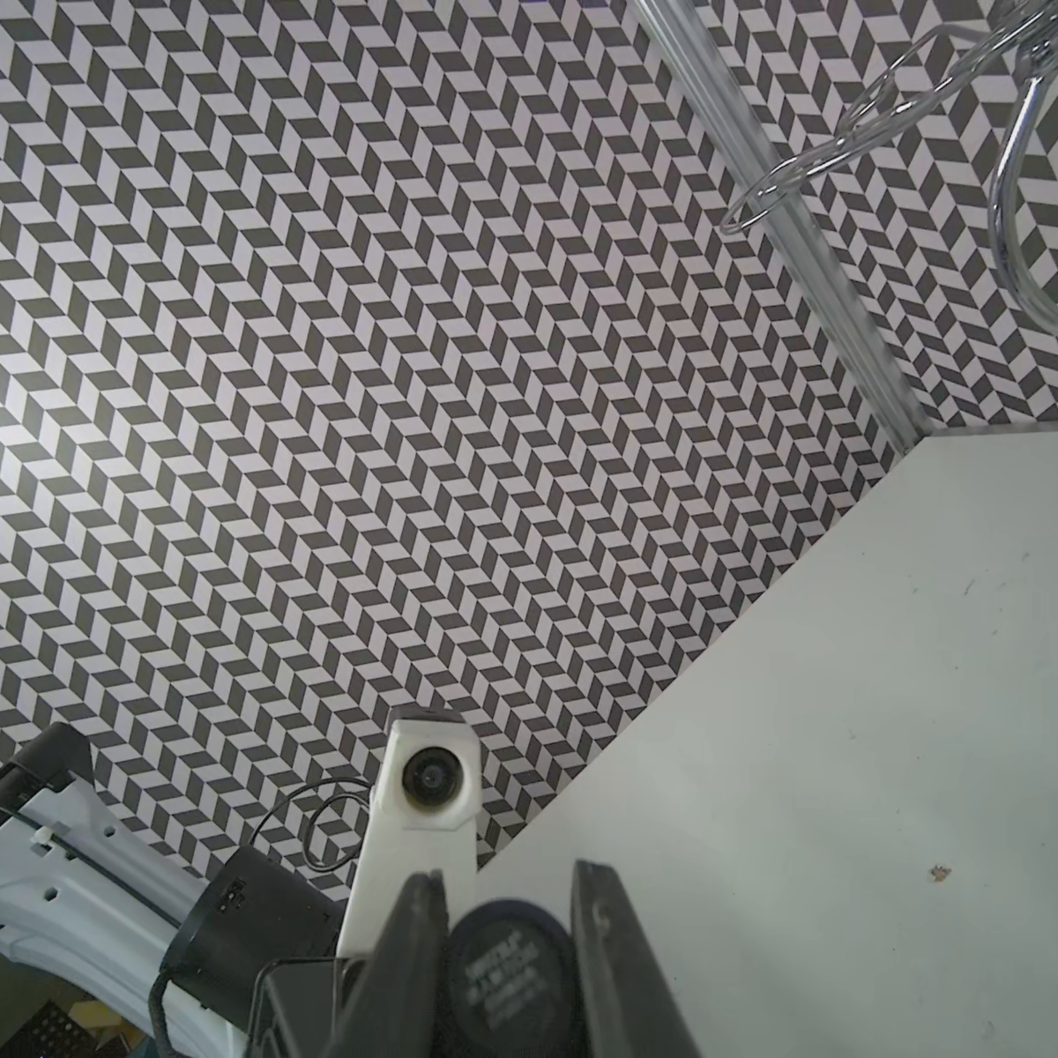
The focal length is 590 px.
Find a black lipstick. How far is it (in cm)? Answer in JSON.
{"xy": [507, 984], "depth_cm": 7.0}
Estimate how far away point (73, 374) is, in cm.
53.4
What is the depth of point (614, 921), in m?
0.077
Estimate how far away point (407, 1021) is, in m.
0.062
